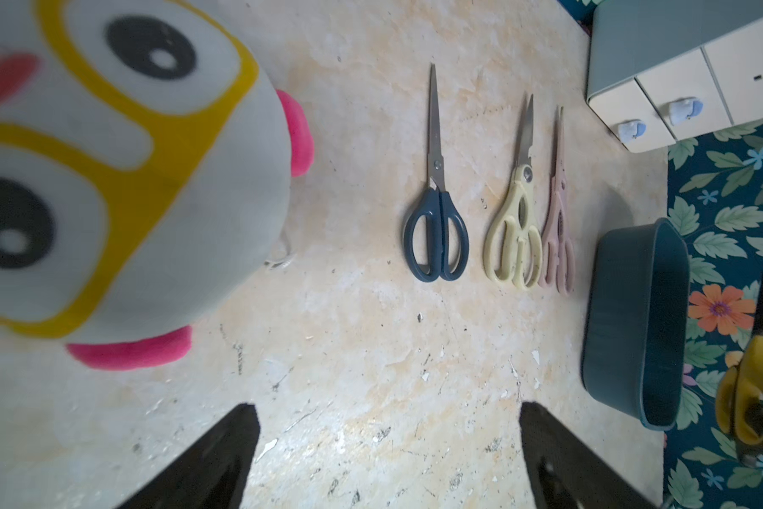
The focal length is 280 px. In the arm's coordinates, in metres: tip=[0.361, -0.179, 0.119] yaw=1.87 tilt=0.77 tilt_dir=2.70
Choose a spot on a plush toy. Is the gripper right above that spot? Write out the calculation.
Plush toy: pixel (132, 175)
Spot straight below the gripper: (304, 352)
Error right in the image ~ -0.072 m
Error up in the image ~ 0.069 m
Image right, in the arm's axes = (cos(yaw), sin(yaw)) = (cos(1.87), sin(1.87)) = (-0.295, 0.956)
Image up, in the arm's axes = (-sin(yaw), cos(yaw)) = (-0.956, -0.295)
Move = error right * image right + error up * image up = -0.072 * (-0.295, 0.956) + 0.069 * (-0.956, -0.295) = (-0.045, -0.089) m
Target = tip + move = (0.361, -0.179) + (-0.045, -0.089) = (0.316, -0.268) m
Distance to move = sqrt((-0.045)**2 + (-0.089)**2) = 0.100 m
Lined up (within 0.02 m)? 0.100 >= 0.02, so no
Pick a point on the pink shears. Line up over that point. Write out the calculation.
Pink shears: pixel (558, 247)
Spot straight below the gripper: (304, 352)
Error right in the image ~ 0.289 m
Error up in the image ~ 0.077 m
Image right, in the arm's axes = (cos(yaw), sin(yaw)) = (cos(1.87), sin(1.87)) = (-0.295, 0.956)
Image up, in the arm's axes = (-sin(yaw), cos(yaw)) = (-0.956, -0.295)
Move = error right * image right + error up * image up = 0.289 * (-0.295, 0.956) + 0.077 * (-0.956, -0.295) = (-0.159, 0.254) m
Target = tip + move = (0.361, -0.179) + (-0.159, 0.254) = (0.202, 0.075) m
Distance to move = sqrt((-0.159)**2 + 0.254**2) = 0.300 m
Lined up before the move (within 0.02 m)? 0.300 >= 0.02, so no
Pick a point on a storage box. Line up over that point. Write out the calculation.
Storage box: pixel (625, 309)
Spot straight below the gripper: (304, 352)
Error right in the image ~ 0.368 m
Error up in the image ~ 0.008 m
Image right, in the arm's axes = (cos(yaw), sin(yaw)) = (cos(1.87), sin(1.87)) = (-0.295, 0.956)
Image up, in the arm's axes = (-sin(yaw), cos(yaw)) = (-0.956, -0.295)
Move = error right * image right + error up * image up = 0.368 * (-0.295, 0.956) + 0.008 * (-0.956, -0.295) = (-0.116, 0.349) m
Target = tip + move = (0.361, -0.179) + (-0.116, 0.349) = (0.245, 0.170) m
Distance to move = sqrt((-0.116)**2 + 0.349**2) = 0.368 m
Lined up before the move (within 0.02 m)? 0.368 >= 0.02, so no
